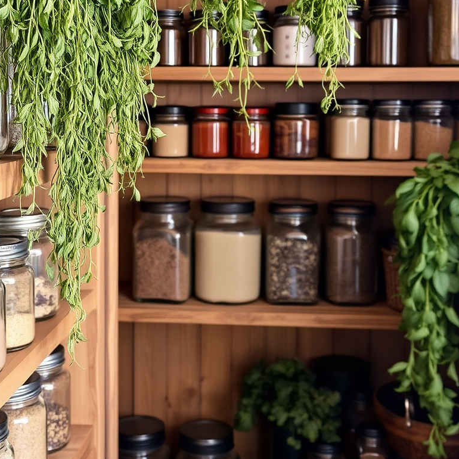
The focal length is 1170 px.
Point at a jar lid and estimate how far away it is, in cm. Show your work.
Location: (206, 437)
Edge pixels: (179, 437), (232, 437)
Apparent size = 232 − 179 = 53 px
Physical size ≈ 9.4 cm
Depth = focal length × physical size ÷ apparent size = 1170 × 9.4 ÷ 53 = 207.5 cm
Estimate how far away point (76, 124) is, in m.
1.15
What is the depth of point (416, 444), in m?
1.87
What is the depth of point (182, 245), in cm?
208.9
